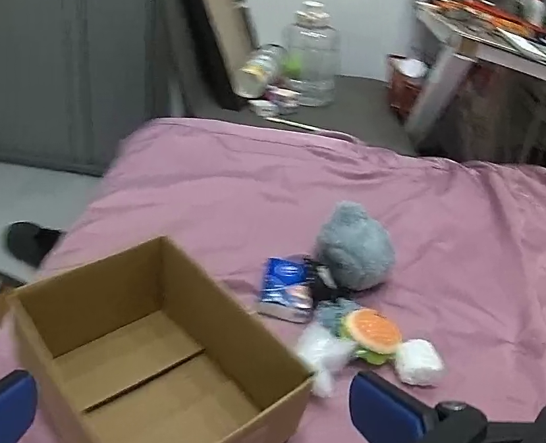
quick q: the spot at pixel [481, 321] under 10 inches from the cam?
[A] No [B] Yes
[A] No

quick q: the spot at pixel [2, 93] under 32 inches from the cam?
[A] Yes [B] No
[B] No

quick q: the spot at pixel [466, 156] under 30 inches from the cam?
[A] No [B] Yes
[A] No

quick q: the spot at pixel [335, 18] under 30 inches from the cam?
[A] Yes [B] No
[B] No

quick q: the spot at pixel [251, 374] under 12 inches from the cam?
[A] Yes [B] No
[B] No

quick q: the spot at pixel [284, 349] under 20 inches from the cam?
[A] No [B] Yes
[B] Yes

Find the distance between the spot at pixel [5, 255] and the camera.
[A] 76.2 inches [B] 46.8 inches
[B] 46.8 inches

